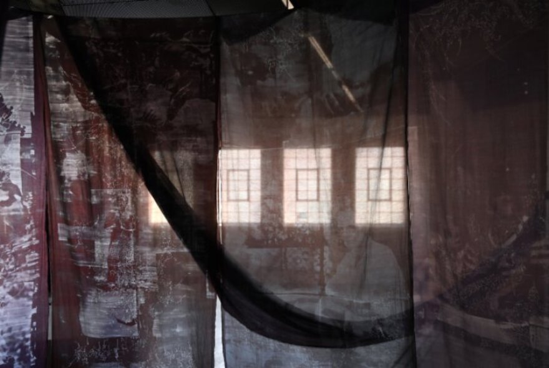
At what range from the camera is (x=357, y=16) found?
2037mm

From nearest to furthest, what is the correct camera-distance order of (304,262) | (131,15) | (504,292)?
1. (504,292)
2. (304,262)
3. (131,15)

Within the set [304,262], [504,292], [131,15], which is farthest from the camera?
[131,15]

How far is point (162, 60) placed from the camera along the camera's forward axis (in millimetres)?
2234

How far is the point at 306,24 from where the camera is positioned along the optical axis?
6.96 ft

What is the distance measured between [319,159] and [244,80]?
611 mm

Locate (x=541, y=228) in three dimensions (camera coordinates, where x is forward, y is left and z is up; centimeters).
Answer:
(166, -113, -19)

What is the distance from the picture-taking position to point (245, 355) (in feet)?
7.21

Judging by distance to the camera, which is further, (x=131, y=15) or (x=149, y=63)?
(x=131, y=15)

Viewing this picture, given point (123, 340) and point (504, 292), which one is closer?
point (504, 292)

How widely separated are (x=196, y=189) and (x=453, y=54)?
148 centimetres

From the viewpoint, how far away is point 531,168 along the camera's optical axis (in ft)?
5.51

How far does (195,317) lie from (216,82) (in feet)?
4.37

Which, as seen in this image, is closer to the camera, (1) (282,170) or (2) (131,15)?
(1) (282,170)

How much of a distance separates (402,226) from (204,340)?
4.15 feet

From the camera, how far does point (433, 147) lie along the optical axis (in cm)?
191

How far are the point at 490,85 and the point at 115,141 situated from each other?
1.94 m

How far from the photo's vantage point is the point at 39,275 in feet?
7.43

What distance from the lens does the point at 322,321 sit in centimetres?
209

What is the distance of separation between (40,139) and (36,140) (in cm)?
2

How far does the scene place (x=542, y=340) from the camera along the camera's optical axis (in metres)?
1.68

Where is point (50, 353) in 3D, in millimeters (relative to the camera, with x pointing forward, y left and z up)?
(2299, 1308, -991)

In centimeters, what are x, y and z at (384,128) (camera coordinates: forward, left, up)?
(200, -56, 28)
